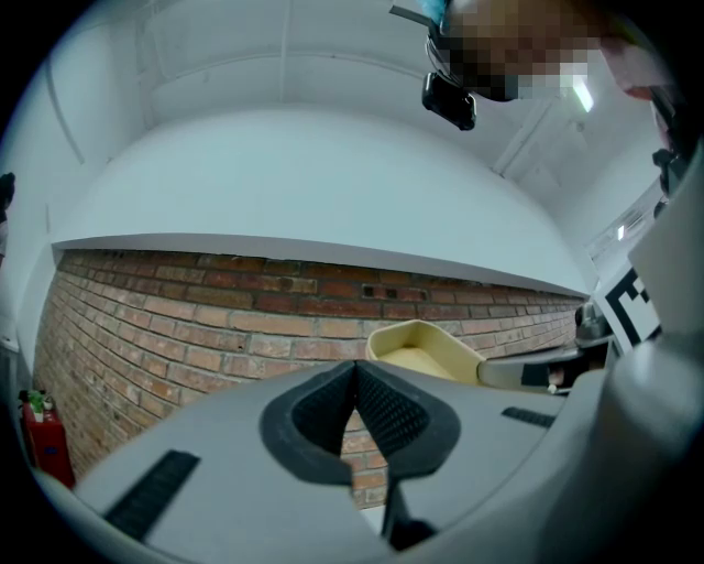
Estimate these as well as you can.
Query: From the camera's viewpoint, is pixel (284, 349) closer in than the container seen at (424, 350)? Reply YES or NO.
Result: NO
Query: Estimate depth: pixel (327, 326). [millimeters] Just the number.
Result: 426
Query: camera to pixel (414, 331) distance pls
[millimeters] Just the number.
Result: 201
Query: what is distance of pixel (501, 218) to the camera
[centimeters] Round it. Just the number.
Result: 66
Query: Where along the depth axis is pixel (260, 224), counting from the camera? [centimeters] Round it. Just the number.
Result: 36
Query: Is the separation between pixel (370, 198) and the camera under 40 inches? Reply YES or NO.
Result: YES
